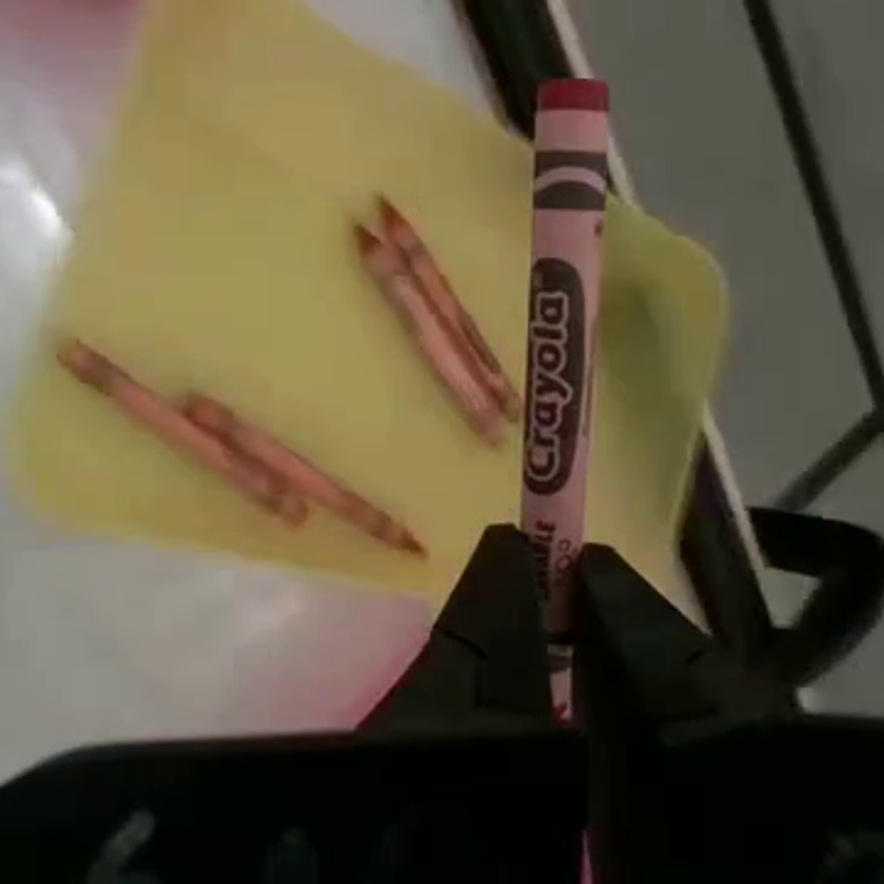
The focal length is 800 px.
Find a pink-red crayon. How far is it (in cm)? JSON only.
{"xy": [575, 106], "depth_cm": 8.9}
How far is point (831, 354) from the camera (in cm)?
153.2
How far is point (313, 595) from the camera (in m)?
0.225
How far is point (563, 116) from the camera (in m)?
0.089
